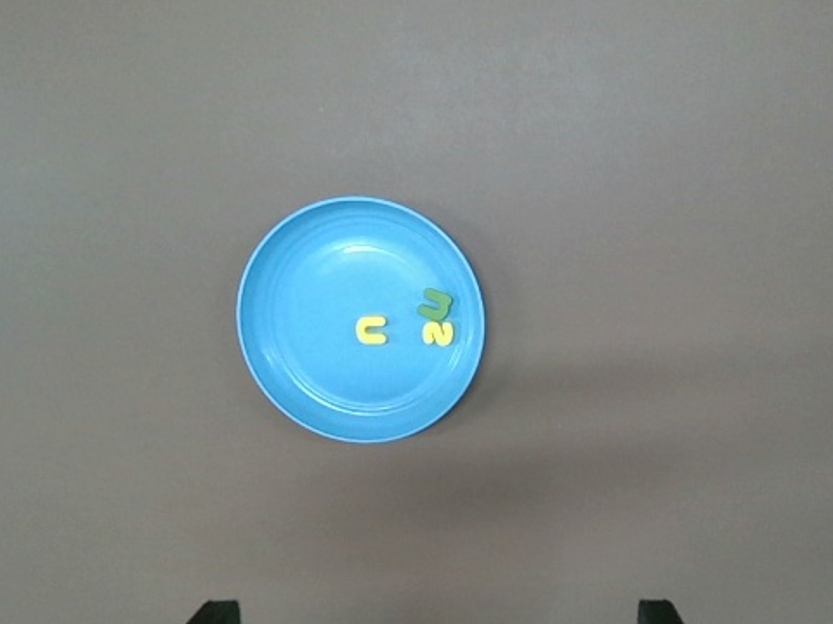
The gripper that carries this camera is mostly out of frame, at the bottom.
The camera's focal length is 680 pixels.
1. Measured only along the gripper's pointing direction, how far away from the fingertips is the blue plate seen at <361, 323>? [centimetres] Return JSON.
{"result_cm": 39.2}
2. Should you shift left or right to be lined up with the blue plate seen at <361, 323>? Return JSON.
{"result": "left"}
